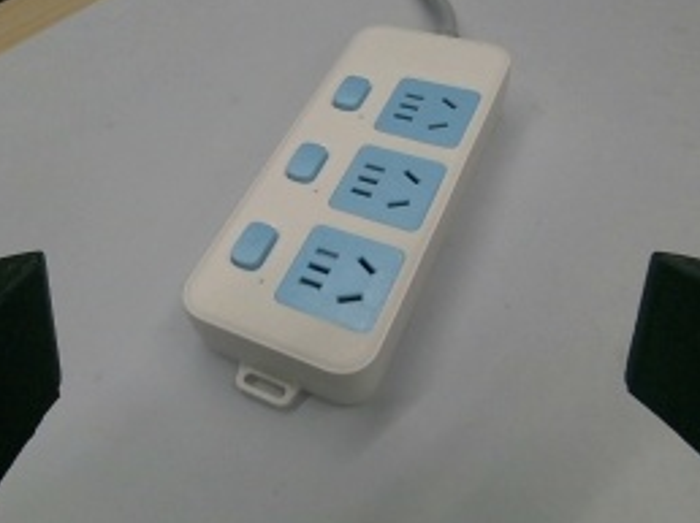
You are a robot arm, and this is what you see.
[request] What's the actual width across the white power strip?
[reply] About 72 mm, judging by the image.
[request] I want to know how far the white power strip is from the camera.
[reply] The depth is 196 mm.
